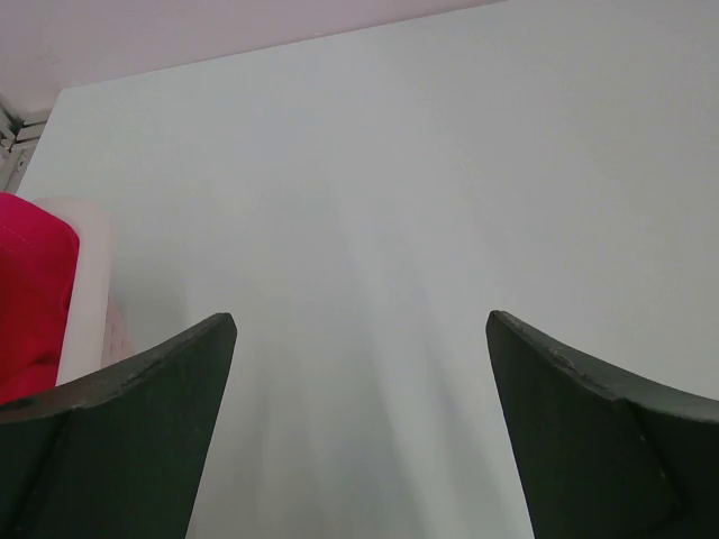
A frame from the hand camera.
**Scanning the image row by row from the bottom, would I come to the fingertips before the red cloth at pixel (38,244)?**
Yes.

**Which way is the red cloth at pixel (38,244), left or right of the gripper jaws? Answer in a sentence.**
To reach the red cloth at pixel (38,244), the hand has to go left.

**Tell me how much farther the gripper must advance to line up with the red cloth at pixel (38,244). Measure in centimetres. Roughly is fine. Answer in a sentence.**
Depth-wise, along the approach, the red cloth at pixel (38,244) lies in front of the fingers by 6 cm.

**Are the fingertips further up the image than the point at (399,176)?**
No.

